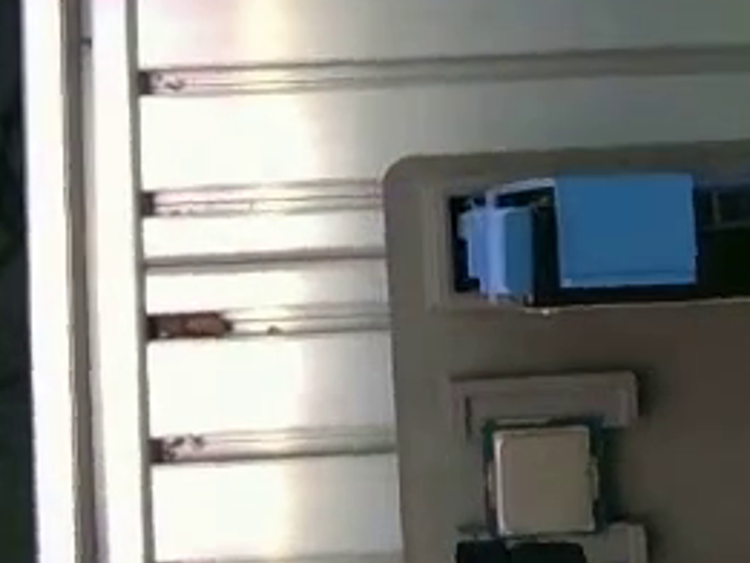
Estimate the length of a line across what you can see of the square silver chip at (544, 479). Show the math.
Actual size: about 3.3 cm
Endpoints: (489, 483), (595, 477)
Size in the image = sqrt((595 - 489)^2 + (483 - 477)^2) = 106 px
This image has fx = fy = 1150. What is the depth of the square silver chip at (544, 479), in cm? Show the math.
Depth = focal length * actual size / size in the image = 1150 * 3.3 / 106 = 35.8 cm
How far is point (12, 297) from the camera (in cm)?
119.4
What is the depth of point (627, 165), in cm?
37.5
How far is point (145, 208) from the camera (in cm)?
37.5
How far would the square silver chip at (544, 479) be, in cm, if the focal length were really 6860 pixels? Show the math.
Depth = focal length * actual size / size in the image = 6860 * 3.3 / 106 = 213.6 cm
